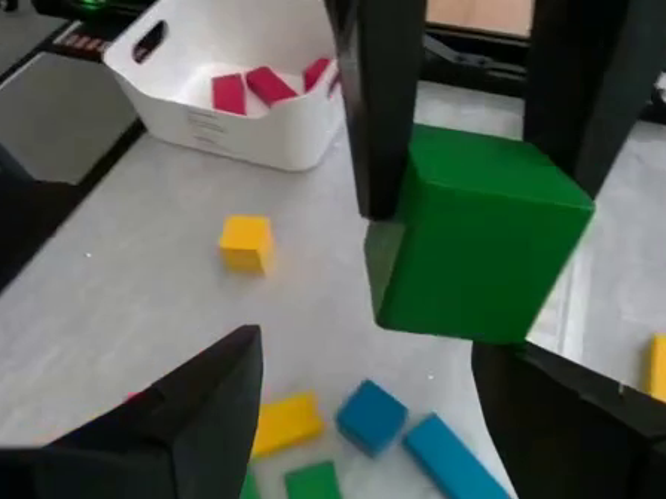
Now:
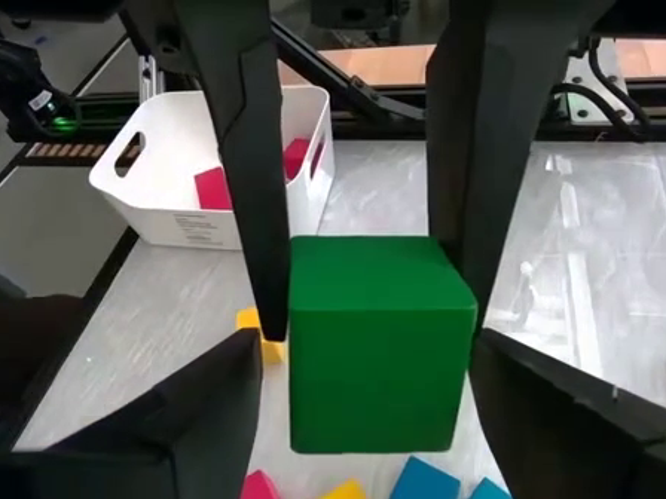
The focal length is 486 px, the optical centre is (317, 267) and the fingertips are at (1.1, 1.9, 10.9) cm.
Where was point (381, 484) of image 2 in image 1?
[335, 401]
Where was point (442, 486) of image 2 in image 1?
[391, 411]
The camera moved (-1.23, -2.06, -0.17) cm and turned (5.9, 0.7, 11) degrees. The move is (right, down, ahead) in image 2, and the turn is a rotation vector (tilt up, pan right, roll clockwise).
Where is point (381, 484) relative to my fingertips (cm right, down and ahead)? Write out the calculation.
Same point in image 1: (335, 401)
Lens distortion: small
With the camera's turn undone = (335, 401) rotated by (-5.9, -0.7, -11) degrees = (361, 451)
Parallax in y = 451 - 484 = -33 px
Pixels from centre = 451 - 267 = 184 px
Depth = (focal length * move down - pixels from centre * move ahead) / parallax = (486 * (-2.06) - 184 * (-0.17)) / (-33) = (-1001.16 - (-31.28)) / (-33) = -969.88 / (-33) = 29.4 cm
Right of the camera ~ 3.9 cm
Down from the camera ~ 13.3 cm
Offset = (right, down, depth) - fingertips = (3.9, 13.3, 29.4) - (1.1, 1.9, 10.9) = (2.8, 11.4, 18.5) cm
Between the fingers? no
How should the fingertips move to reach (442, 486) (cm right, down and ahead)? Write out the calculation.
Same point in image 1: (391, 411)
Lens distortion: small
With the camera's turn undone = (391, 411) rotated by (-5.9, -0.7, -11) degrees = (419, 450)
Parallax in y = 450 - 486 = -36 px
Pixels from centre = 450 - 267 = 183 px
Depth = (focal length * move down - pixels from centre * move ahead) / parallax = (486 * (-2.06) - 183 * (-0.17)) / (-36) = (-1001.16 - (-31.11)) / (-36) = -970.05 / (-36) = 26.9 cm
Right of the camera ~ 7.0 cm
Down from the camera ~ 12.3 cm
Offset = (right, down, depth) - fingertips = (7.0, 12.3, 26.9) - (1.1, 1.9, 10.9) = (5.9, 10.4, 16.0) cm
Between the fingers? no
